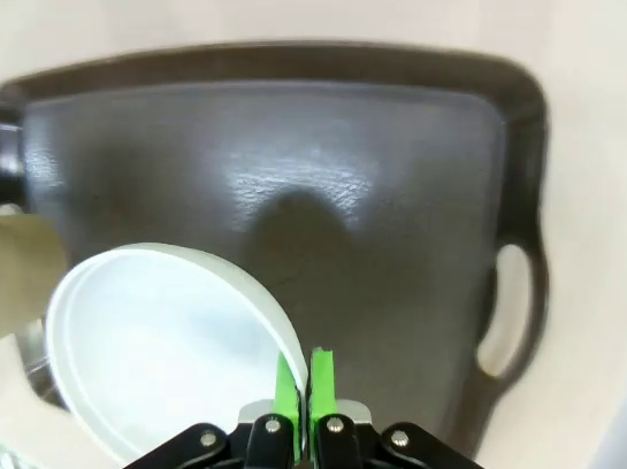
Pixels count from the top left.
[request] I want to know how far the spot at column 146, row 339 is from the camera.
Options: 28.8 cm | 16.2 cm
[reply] 16.2 cm
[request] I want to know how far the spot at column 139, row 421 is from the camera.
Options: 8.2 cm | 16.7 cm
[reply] 16.7 cm
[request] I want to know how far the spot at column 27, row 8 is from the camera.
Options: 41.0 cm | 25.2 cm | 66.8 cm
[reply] 25.2 cm
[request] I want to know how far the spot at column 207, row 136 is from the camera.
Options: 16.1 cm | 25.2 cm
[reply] 25.2 cm
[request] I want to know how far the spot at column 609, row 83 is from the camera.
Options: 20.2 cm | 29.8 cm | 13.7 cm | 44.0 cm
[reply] 20.2 cm
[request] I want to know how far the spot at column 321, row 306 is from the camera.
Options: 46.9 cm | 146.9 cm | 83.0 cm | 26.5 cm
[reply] 26.5 cm
